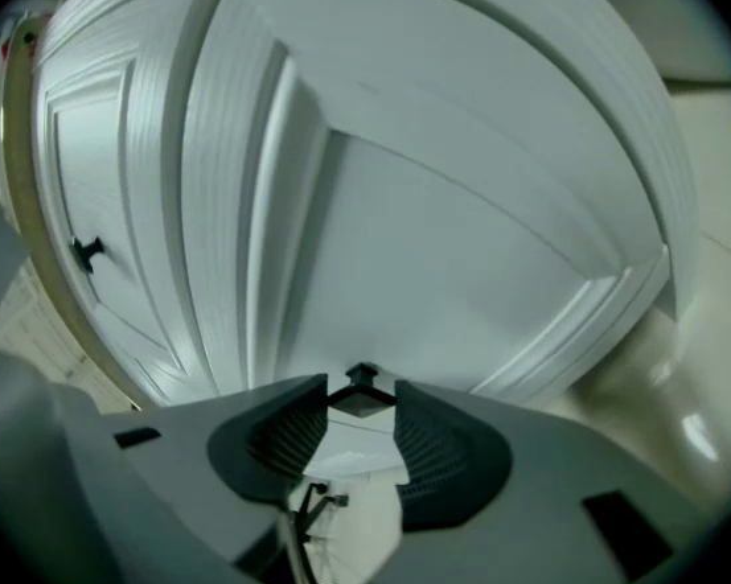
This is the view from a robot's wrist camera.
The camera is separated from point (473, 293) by 7.5 cm.
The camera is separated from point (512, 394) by 10.6 cm.
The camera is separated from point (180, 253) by 6.6 cm.
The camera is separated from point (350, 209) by 6.0 cm.
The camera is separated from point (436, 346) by 9.4 cm.
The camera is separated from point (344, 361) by 10.6 cm.
